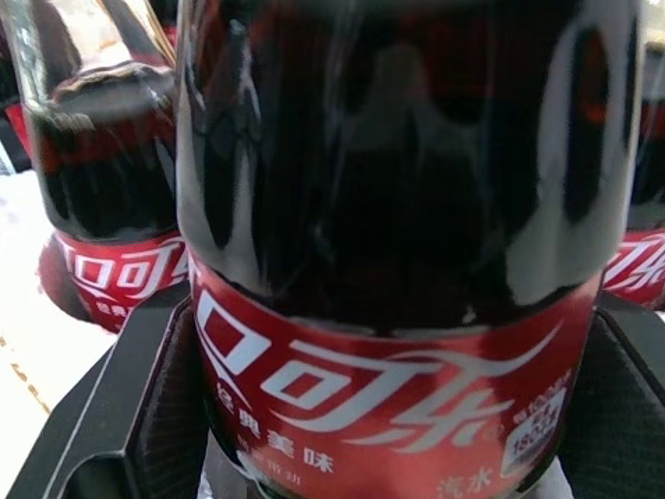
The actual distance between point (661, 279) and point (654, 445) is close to 7 centimetres.
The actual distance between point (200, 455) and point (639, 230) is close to 10 centimetres.
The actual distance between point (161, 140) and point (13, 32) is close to 4 centimetres.
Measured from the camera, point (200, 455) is 7 centimetres away.
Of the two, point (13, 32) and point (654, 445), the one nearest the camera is point (654, 445).
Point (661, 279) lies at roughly 12 centimetres from the camera.
